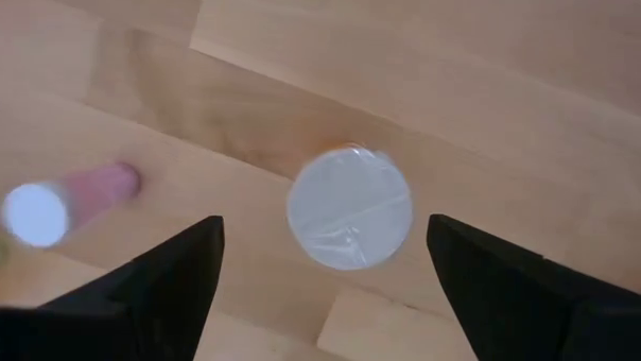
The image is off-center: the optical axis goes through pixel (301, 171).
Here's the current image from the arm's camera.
[request] Give three numbers, x, y, z, in centimetres: the position of the pink bottle relative to the camera, with axes x right, y down, z forward.
[reply] -9.8, 1.5, 13.4
